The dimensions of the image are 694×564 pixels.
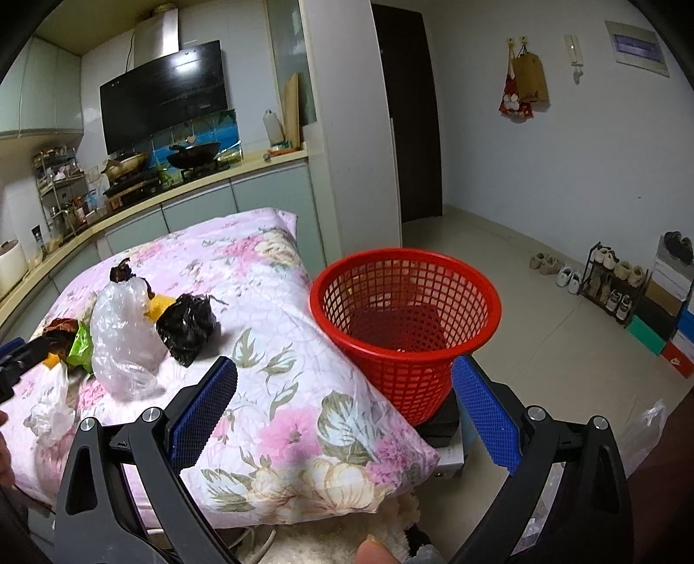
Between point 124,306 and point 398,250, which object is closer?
point 124,306

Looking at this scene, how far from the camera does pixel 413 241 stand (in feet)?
6.326

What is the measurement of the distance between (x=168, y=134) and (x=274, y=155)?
86.0cm

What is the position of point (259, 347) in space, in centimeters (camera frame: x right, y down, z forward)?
(-7.0, 5.1, 20.8)

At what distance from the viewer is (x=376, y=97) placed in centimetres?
90.2

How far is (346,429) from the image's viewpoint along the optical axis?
0.146 meters

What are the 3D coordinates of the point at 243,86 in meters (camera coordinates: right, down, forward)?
(-0.646, -1.277, 1.273)

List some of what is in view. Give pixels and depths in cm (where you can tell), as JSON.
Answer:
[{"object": "red mesh basket", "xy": [404, 321]}, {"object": "clear bag", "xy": [122, 339]}, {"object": "rack", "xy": [614, 282]}, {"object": "dark doorway", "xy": [408, 130], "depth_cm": 189.8}]

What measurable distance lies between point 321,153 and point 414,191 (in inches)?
55.44

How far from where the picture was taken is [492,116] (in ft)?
4.748

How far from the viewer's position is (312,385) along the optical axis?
0.175 meters

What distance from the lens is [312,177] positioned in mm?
1201

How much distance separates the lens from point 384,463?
132 millimetres

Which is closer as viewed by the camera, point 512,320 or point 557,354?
point 557,354

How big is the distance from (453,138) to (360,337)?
7.259 ft

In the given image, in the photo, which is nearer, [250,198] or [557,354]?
[557,354]

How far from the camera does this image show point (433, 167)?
2139 millimetres

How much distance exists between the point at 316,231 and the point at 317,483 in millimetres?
1337
